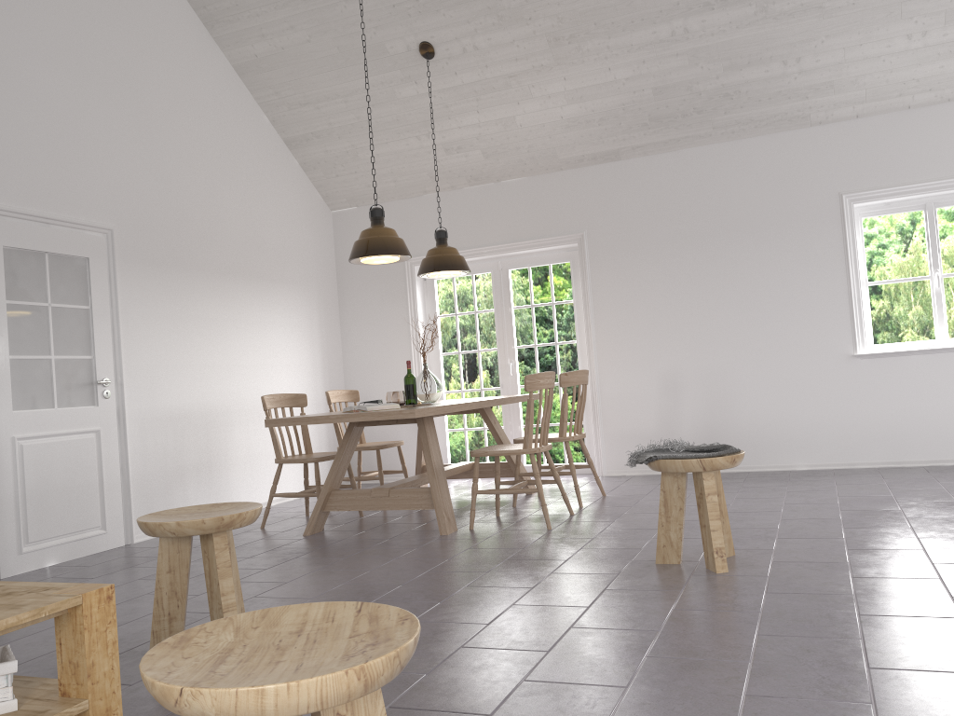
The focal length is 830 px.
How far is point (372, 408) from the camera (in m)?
5.026
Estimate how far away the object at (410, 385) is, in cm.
549.2
